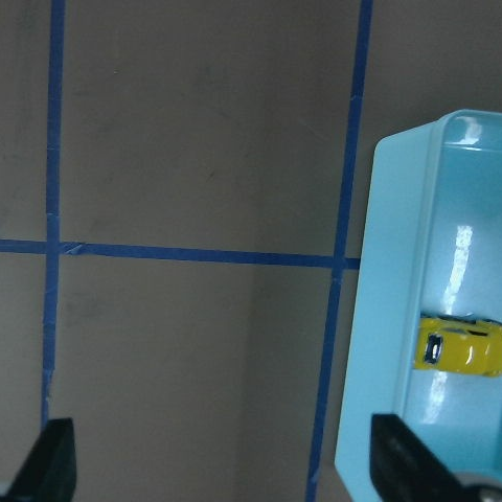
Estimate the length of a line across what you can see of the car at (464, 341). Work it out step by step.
Actual size ≈ 4.8 cm
Edges: (461, 372), (467, 318)
Size in pixels = √((467 - 461)² + (372 - 318)²) = 54 px
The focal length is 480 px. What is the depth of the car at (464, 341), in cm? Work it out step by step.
Distance from the camera = focal length · actual size / size in pixels = 480 · 4.8 / 54 = 42.7 cm
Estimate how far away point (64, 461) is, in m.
0.133
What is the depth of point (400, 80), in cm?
39.3
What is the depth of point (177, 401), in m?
0.420
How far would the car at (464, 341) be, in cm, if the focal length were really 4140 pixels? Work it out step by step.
Distance from the camera = focal length · actual size / size in pixels = 4140 · 4.8 / 54 = 368.0 cm
